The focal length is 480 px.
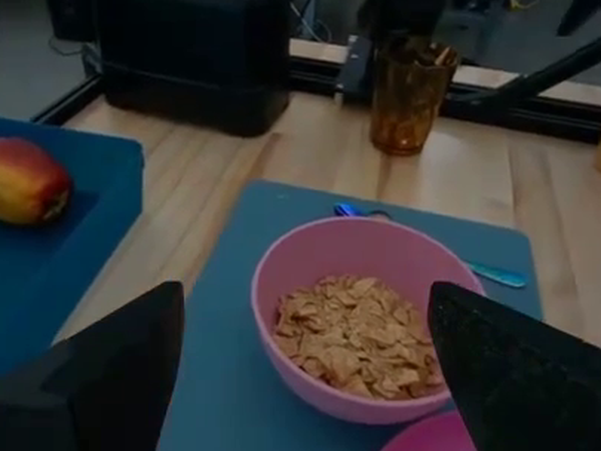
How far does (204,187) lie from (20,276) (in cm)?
19.6

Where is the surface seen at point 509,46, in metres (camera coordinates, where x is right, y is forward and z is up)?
(1.349, 3.183, 1.158)

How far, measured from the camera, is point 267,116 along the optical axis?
0.591m

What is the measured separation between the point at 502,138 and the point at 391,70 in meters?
0.199

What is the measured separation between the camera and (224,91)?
55.5 cm

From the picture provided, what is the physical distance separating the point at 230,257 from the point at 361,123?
0.296 m

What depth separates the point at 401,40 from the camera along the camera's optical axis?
1.837ft

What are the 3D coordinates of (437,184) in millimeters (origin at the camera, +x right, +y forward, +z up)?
(150, 542, 45)

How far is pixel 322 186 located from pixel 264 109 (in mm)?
131

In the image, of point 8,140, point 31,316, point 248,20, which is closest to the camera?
point 31,316

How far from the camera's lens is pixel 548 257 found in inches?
18.29

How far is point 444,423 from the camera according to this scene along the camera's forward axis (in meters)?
0.303

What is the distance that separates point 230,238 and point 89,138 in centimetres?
16.4

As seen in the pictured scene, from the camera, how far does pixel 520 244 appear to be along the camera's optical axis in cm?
47.4

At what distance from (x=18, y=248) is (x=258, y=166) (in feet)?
0.845

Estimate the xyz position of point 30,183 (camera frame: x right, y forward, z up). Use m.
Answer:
(-0.234, 0.401, 0.037)

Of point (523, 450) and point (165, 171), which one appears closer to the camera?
point (523, 450)

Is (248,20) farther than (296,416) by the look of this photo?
Yes

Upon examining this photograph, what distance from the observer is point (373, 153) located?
58.1 centimetres

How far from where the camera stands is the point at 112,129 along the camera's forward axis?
1.898ft

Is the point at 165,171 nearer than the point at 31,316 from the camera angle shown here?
No

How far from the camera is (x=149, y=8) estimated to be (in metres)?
0.521

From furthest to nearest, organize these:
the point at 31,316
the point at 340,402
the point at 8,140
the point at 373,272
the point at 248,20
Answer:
the point at 248,20 → the point at 8,140 → the point at 373,272 → the point at 31,316 → the point at 340,402
